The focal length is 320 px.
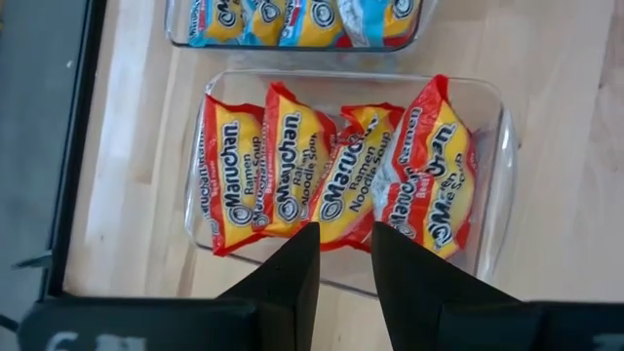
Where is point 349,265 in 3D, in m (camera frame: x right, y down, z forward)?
(0.036, 0.090, 0.328)

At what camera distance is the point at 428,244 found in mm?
204

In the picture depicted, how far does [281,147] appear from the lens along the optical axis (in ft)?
0.845

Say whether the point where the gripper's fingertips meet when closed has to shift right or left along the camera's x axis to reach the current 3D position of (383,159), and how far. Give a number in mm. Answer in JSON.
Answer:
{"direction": "right", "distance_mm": 38}

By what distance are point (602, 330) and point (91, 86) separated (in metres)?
0.604

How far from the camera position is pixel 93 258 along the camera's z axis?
18.30 inches

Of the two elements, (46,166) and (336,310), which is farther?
(46,166)

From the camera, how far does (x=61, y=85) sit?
0.481 metres

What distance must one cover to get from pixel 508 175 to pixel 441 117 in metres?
0.056

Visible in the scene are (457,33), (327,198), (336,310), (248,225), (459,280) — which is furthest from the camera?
(336,310)

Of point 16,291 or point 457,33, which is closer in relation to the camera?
point 457,33

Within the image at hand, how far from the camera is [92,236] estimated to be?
0.468 meters

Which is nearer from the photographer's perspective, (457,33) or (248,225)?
(248,225)

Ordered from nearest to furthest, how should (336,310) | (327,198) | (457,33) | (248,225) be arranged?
(327,198) → (248,225) → (457,33) → (336,310)

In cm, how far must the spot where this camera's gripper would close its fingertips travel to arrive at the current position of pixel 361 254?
22.6

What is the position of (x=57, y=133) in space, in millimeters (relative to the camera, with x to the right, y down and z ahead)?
(-397, -70, 481)

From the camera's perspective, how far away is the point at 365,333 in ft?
1.048

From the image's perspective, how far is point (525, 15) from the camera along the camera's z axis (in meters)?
0.282

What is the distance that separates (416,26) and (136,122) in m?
0.399

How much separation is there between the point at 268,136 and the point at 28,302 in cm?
51.8

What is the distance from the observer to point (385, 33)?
0.748 ft

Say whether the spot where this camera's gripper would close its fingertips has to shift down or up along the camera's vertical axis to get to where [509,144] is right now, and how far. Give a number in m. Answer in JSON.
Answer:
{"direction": "up", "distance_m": 0.040}

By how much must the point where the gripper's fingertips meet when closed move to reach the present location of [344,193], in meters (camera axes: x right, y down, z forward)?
(0.013, -0.007, 0.139)

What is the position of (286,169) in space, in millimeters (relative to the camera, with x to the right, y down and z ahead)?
(-24, -8, 259)

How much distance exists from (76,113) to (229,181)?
0.355 m

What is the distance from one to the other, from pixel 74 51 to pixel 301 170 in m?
0.455

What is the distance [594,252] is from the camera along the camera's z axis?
0.845 ft
